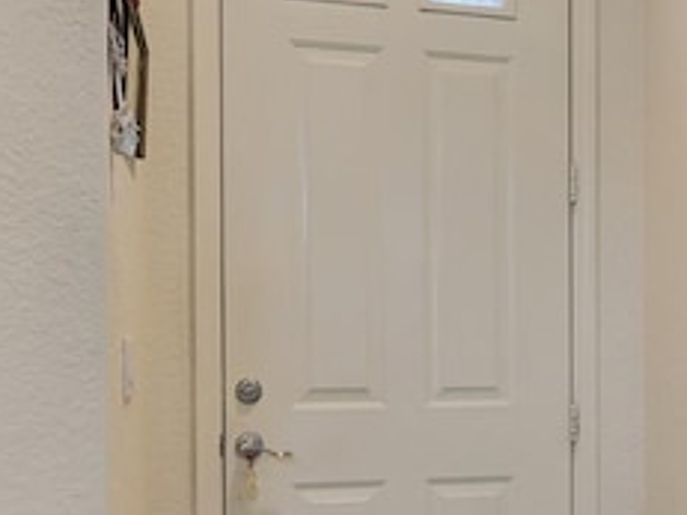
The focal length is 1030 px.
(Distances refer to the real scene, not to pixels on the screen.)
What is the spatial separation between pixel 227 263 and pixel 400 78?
0.62m

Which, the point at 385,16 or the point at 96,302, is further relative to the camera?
the point at 385,16

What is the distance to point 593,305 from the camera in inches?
104

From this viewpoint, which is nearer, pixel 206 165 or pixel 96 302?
pixel 96 302

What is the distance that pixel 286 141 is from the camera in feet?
8.51

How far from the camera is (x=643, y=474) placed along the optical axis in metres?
2.60

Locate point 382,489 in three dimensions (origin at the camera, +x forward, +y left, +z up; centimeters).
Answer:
(254, -10, -58)

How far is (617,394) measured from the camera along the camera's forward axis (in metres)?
2.63

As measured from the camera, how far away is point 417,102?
104 inches

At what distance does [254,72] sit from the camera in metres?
2.60

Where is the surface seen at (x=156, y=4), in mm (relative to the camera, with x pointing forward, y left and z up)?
(2585, 413, 574)

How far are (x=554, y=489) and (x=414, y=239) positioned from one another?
739 mm

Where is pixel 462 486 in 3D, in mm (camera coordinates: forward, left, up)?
(2569, -301, -582)

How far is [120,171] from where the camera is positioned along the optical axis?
193cm

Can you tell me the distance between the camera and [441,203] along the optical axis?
8.59ft

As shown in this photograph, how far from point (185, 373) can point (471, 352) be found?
0.69m

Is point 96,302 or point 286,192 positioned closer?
point 96,302

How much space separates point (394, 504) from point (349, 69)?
1076 millimetres

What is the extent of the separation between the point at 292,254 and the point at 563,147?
0.75m

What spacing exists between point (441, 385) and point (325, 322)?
0.33m

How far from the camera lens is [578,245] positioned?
8.68ft
